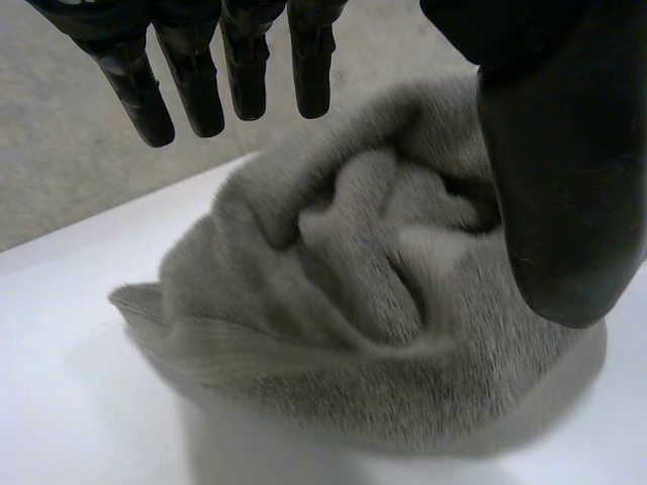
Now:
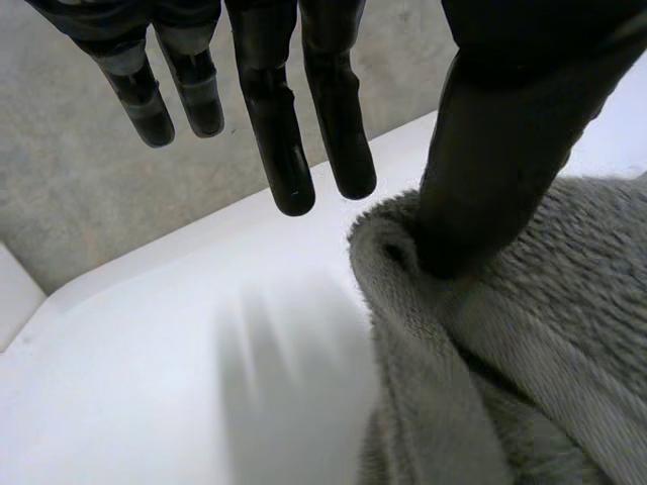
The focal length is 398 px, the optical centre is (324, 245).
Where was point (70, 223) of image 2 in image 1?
out of view
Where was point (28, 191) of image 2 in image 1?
out of view
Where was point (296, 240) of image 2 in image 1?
[143, 255]
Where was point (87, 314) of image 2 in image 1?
out of view
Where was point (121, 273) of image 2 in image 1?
out of view
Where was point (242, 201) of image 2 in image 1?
[106, 212]
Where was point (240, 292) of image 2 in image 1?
[75, 305]
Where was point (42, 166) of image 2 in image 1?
out of view
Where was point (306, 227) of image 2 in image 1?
[156, 242]
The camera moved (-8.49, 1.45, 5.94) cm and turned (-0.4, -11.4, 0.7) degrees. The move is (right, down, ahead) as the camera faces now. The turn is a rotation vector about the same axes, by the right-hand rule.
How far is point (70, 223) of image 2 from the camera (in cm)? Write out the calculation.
Match in image 1: out of view, so can't triangulate
Depth by eye: about 56.8 cm
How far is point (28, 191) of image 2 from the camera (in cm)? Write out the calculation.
Match in image 1: out of view, so can't triangulate
Depth by eye: about 54.0 cm
